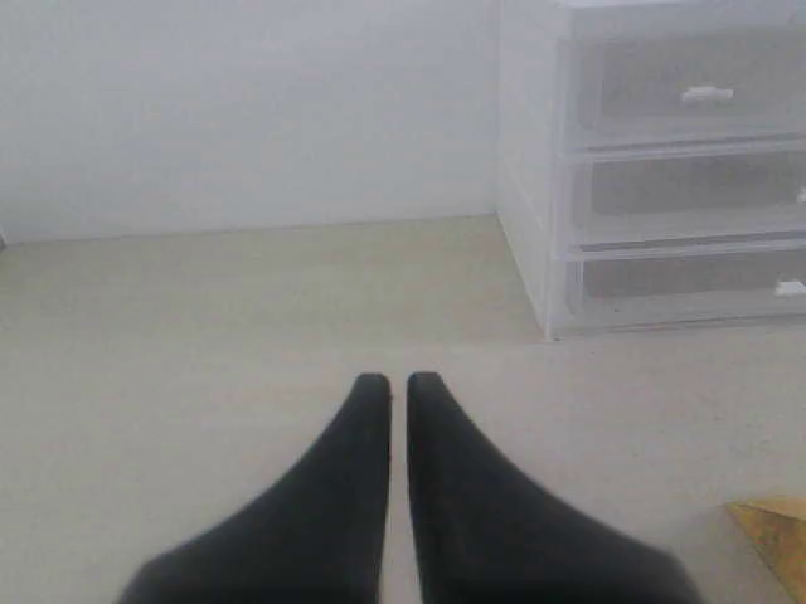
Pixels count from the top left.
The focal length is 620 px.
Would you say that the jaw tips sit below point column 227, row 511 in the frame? no
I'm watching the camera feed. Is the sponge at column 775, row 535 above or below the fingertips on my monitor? below
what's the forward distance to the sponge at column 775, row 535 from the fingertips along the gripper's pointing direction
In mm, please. 142 mm
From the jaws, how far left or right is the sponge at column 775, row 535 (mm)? 183 mm to the right
